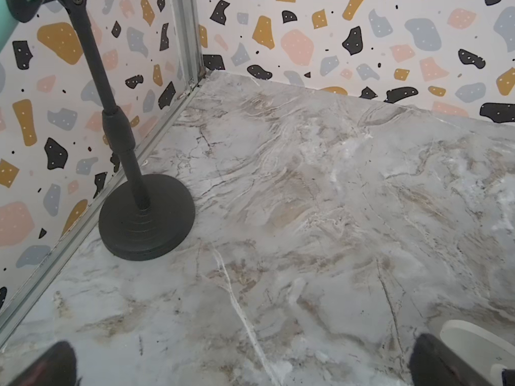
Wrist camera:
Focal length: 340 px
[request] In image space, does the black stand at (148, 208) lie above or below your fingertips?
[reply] In the camera image, the black stand at (148, 208) is above the fingertips.
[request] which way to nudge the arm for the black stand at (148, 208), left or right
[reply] Left, that's it.
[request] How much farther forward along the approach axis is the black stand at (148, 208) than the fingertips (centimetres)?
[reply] 27.4 cm or so.
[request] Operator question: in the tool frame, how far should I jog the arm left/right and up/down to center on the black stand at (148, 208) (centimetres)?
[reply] It's 11.1 cm to the left and 13.9 cm down.
